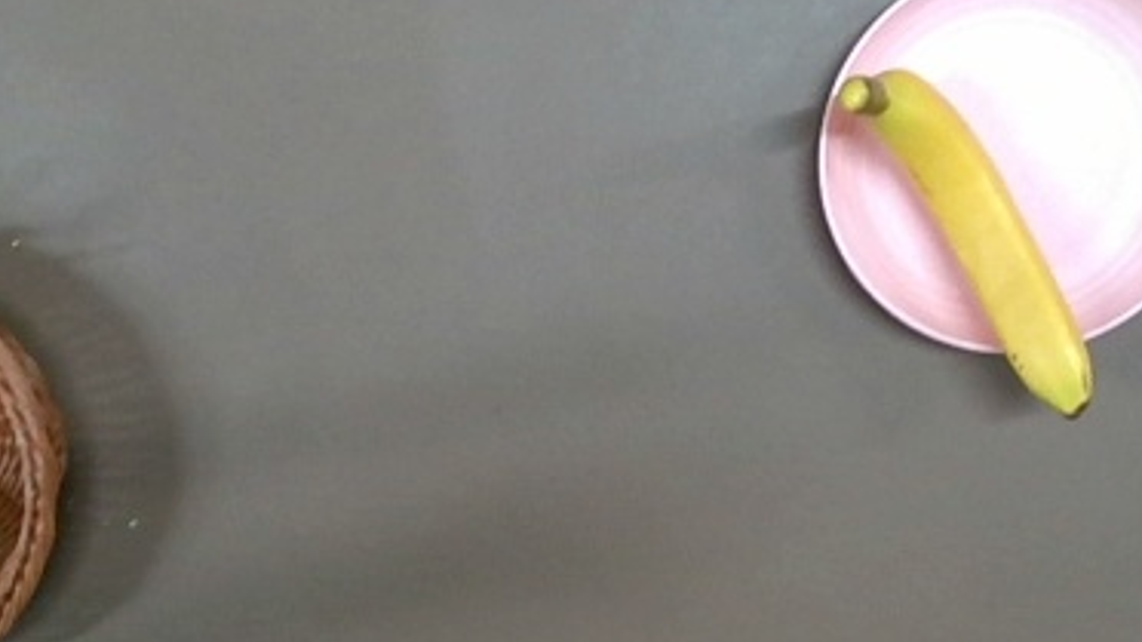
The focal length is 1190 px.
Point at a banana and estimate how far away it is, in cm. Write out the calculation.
Pixel: (971, 222)
Opposite edges: (879, 74), (1091, 401)
Size in pixels = √((1091 - 879)² + (401 - 74)²) = 390 px
True size ≈ 18.6 cm
Depth = focal length · true size / size in pixels = 1190 · 18.6 / 390 = 56.8 cm
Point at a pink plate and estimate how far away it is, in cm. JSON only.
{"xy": [1118, 99], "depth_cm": 59.7}
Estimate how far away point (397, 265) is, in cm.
64.6
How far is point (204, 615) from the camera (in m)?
0.685
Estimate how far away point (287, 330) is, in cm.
65.7
